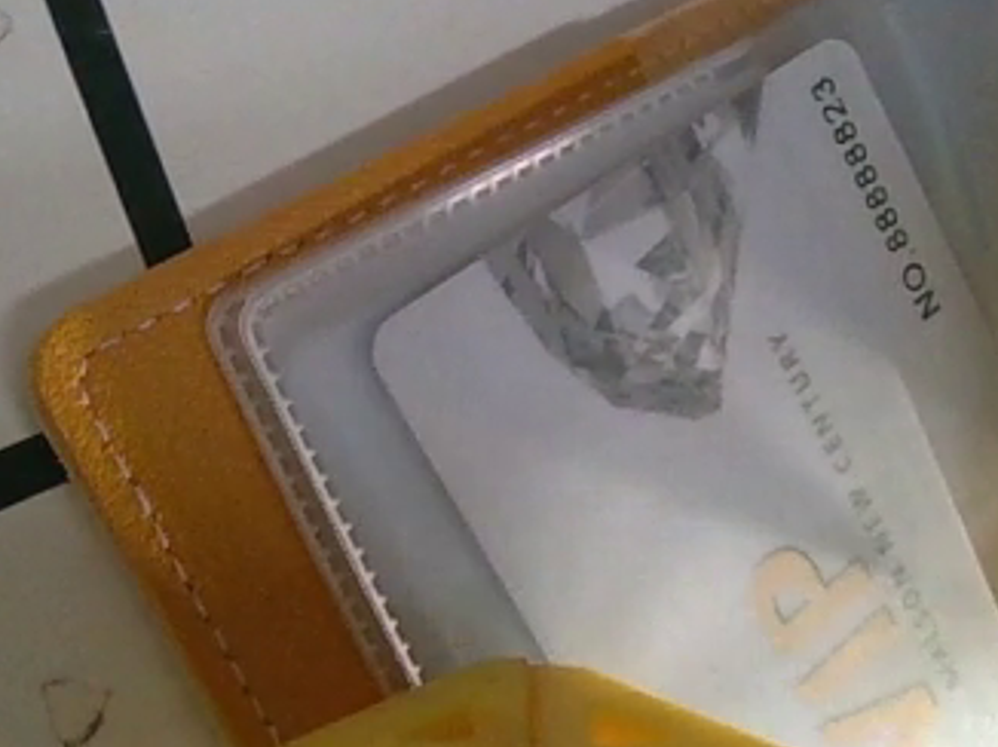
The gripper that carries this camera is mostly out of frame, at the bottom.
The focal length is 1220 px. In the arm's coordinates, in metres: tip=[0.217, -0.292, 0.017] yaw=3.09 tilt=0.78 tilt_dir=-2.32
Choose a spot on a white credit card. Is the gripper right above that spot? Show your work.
White credit card: at (699, 405)
Going straight down, the gripper lands at: (463, 707)
Gap right in the picture ~ 0.017 m
Gap up in the picture ~ 0.026 m
Picture right, in the arm's axes = (cos(yaw), sin(yaw)) = (cos(3.09), sin(3.09)) = (-0.999, 0.052)
Picture up, in the arm's axes = (-sin(yaw), cos(yaw)) = (-0.052, -0.999)
Move = gap right * picture right + gap up * picture up = 0.017 * (-0.999, 0.052) + 0.026 * (-0.052, -0.999) = (-0.018, -0.025) m
New position = tip + move = (0.217, -0.292) + (-0.018, -0.025) = (0.199, -0.317) m
Distance to move = sqrt((-0.018)**2 + (-0.025)**2) = 0.031 m
Lined up (within 0.02 m)? 0.031 >= 0.02, so no
